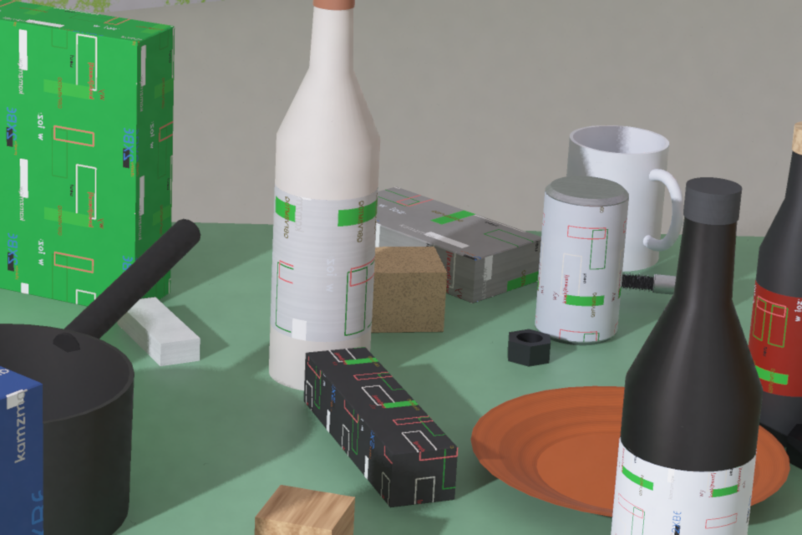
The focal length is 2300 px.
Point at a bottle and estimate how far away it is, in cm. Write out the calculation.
Pixel: (324, 206)
Edge pixels: (275, 193), (377, 196)
Size in the image = √((377 − 275)² + (196 − 193)²) = 102 px
Physical size ≈ 7.4 cm
Depth = focal length × physical size ÷ size in the image = 2300 × 7.4 ÷ 102 = 166.9 cm
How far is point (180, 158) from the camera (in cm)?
422.0
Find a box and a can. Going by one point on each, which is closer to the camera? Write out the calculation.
Box: pixel (380, 427), depth ≈ 155.6 cm
Can: pixel (581, 259), depth ≈ 179.3 cm
Depths: 155.6 < 179.3
Answer: box
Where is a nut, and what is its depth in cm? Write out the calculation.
Pixel: (529, 348)
Edge pixels: (508, 346), (550, 349)
Size in the image = √((550 − 508)² + (349 − 346)²) = 42 px
Physical size ≈ 3.2 cm
Depth = focal length × physical size ÷ size in the image = 2300 × 3.2 ÷ 42 = 175.2 cm
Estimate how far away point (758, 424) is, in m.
1.27
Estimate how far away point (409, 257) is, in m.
1.84
